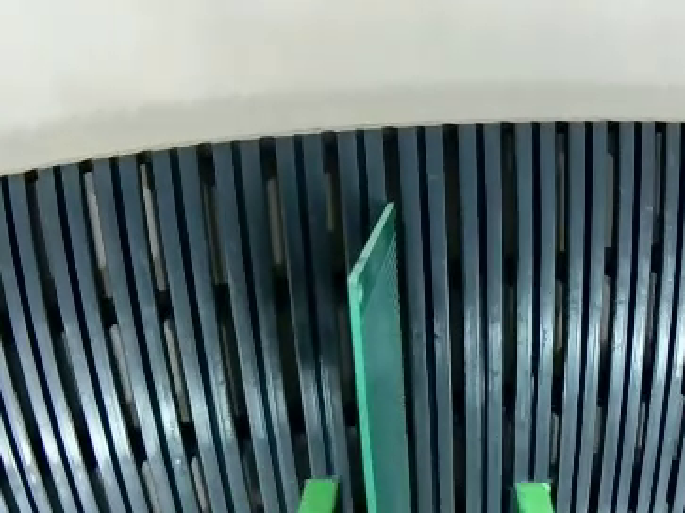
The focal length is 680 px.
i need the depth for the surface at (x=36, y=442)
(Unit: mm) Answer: 185 millimetres.
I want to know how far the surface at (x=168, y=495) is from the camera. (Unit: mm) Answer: 190 millimetres.
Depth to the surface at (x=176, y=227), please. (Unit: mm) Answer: 173 millimetres.
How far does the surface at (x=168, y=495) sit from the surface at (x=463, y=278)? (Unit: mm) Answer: 109 millimetres.
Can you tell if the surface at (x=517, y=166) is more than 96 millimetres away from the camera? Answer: Yes.
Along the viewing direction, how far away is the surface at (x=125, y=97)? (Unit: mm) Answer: 185 millimetres.
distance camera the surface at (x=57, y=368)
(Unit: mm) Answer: 178 millimetres.
